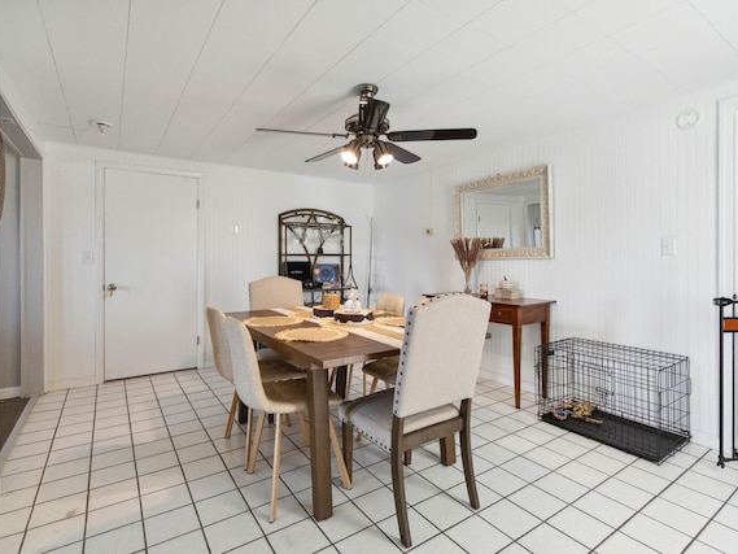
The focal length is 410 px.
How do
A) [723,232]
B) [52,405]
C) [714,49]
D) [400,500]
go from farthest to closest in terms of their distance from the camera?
[52,405], [723,232], [714,49], [400,500]

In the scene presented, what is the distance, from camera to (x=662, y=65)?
2.12 meters

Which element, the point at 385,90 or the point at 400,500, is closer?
the point at 400,500

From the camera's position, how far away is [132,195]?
3.95 m

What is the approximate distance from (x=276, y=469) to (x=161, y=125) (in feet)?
8.73

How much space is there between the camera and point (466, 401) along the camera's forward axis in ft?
6.14

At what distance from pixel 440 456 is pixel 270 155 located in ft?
10.0

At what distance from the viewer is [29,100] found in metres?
2.66

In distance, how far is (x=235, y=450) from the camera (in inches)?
95.7

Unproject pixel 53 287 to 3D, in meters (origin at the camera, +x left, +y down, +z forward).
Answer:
(2.79, 0.09, 3.66)

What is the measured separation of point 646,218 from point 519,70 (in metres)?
1.38

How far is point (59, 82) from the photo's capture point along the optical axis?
2.39 metres

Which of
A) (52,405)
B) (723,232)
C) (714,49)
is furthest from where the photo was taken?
(52,405)

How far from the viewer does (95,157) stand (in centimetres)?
379

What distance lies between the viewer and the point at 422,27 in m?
1.79

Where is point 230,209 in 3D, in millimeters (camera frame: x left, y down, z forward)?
(1500, -732, 4436)

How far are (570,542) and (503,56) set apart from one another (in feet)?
7.30

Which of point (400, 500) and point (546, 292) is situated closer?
point (400, 500)

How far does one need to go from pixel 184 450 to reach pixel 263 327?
0.87m

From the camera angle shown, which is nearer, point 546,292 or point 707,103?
point 707,103

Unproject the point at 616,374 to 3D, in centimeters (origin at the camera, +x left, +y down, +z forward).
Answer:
(-177, 69, 286)

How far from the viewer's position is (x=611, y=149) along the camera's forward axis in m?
2.87

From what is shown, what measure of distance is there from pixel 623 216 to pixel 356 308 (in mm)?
1986
